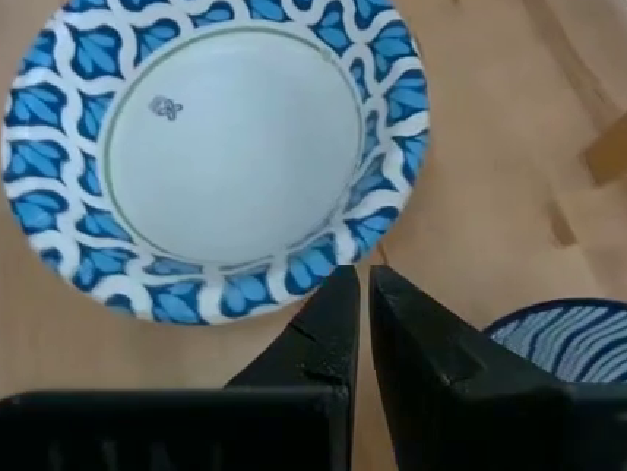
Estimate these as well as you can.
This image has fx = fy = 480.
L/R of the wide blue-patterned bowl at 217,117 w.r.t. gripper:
left
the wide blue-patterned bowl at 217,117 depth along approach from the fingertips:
0.149 m
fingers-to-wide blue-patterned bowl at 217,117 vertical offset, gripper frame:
up: 0.014 m
